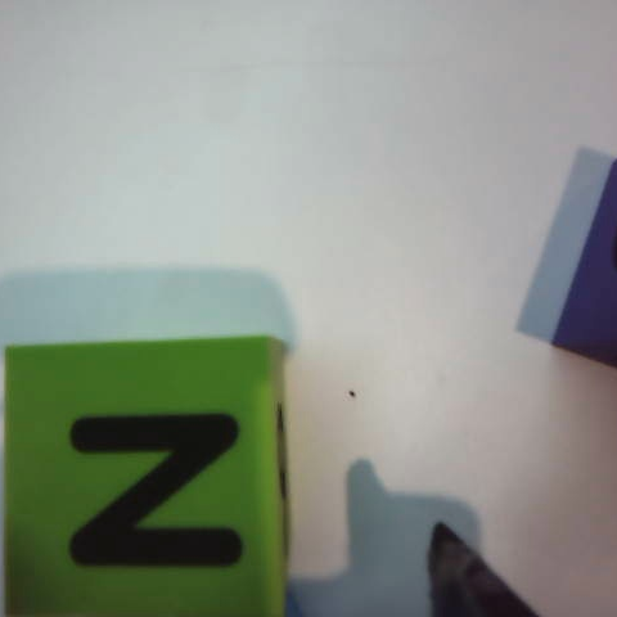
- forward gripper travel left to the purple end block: 4 centimeters
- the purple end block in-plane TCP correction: right by 8 centimeters; up by 2 centimeters
